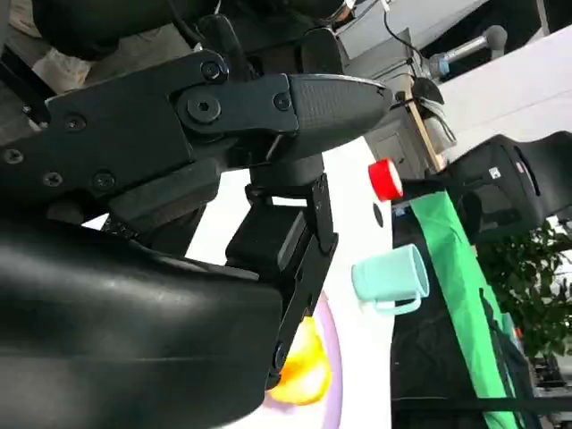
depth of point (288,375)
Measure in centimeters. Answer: It's about 26.0cm away.
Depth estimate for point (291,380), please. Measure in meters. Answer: Estimated at 0.260m.
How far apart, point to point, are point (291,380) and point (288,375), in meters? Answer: I'd say 0.004m.
